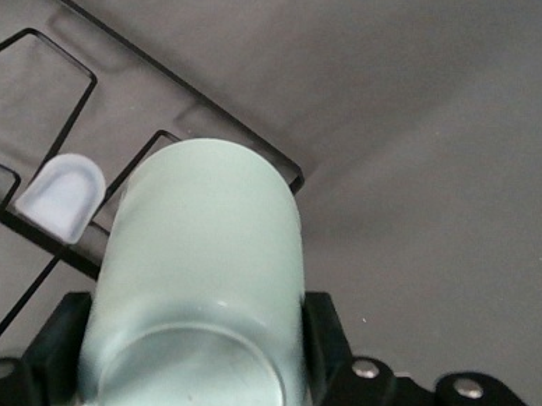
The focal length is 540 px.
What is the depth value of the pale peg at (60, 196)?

5.9 inches.

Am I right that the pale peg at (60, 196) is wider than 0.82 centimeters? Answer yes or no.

Yes

